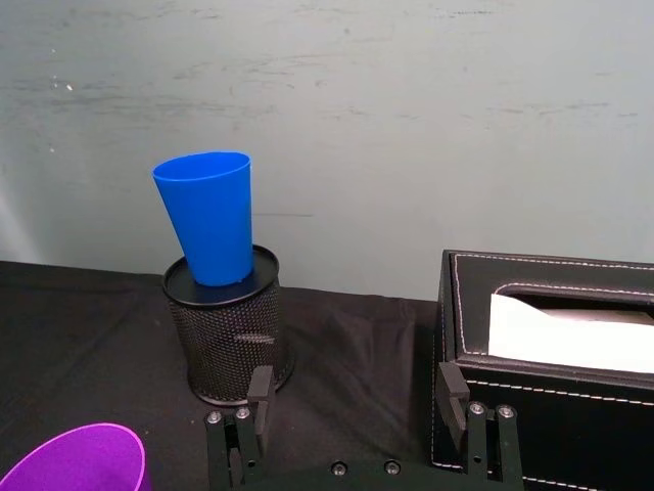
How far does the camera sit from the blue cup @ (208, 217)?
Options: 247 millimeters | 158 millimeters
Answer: 247 millimeters
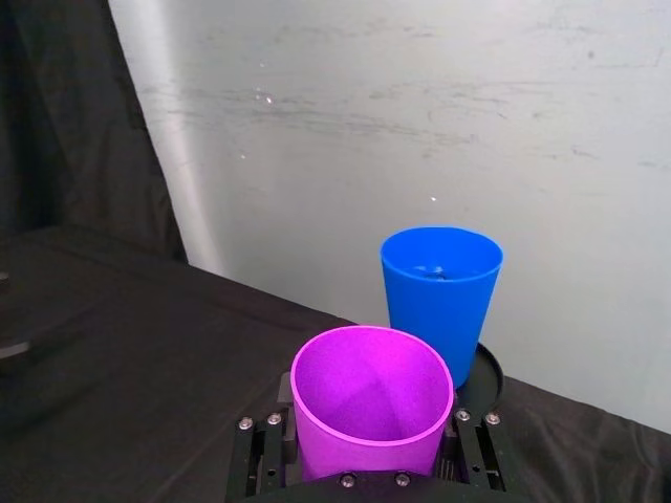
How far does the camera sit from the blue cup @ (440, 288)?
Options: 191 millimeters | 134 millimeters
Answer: 191 millimeters
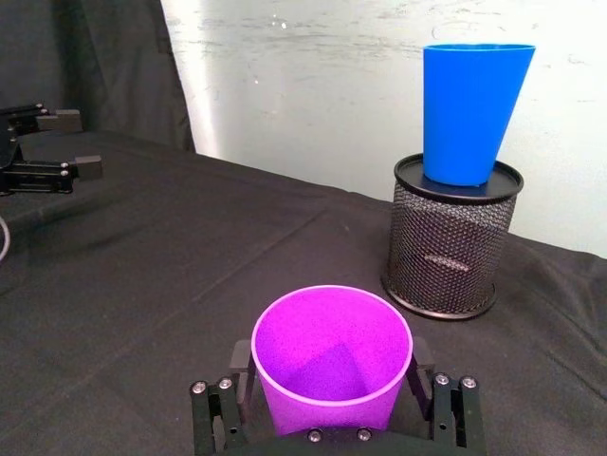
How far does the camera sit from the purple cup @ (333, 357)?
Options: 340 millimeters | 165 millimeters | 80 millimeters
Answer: 165 millimeters
